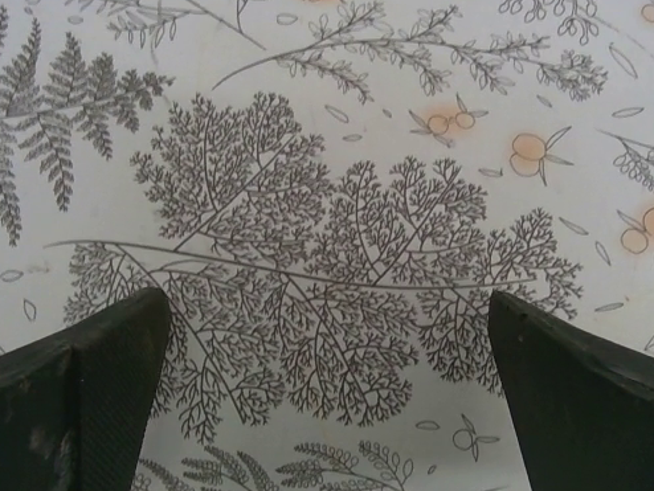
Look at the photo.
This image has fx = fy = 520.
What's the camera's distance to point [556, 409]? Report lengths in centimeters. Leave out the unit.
10.9
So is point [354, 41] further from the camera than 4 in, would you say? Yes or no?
yes
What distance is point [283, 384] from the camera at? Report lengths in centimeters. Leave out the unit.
15.3
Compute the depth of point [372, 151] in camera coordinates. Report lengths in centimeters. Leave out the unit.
16.7
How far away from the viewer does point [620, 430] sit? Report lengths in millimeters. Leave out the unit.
87
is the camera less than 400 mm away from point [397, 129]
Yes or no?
yes
